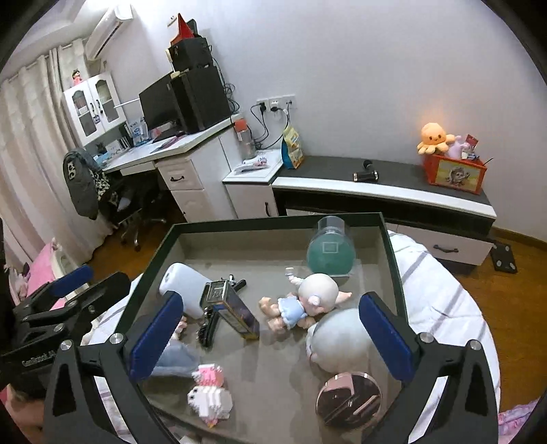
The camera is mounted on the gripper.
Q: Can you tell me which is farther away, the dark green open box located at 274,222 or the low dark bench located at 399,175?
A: The low dark bench.
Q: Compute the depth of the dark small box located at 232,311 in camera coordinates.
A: Approximately 157 millimeters.
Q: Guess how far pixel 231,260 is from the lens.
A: Approximately 288 millimeters.
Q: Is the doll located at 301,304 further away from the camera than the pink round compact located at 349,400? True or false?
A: True.
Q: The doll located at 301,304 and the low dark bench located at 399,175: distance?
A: Approximately 996 millimeters.
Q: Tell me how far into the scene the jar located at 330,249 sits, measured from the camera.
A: Approximately 203 millimeters.
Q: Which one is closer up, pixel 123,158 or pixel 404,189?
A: Pixel 404,189.
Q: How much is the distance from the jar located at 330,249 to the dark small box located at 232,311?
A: Approximately 110 millimeters.
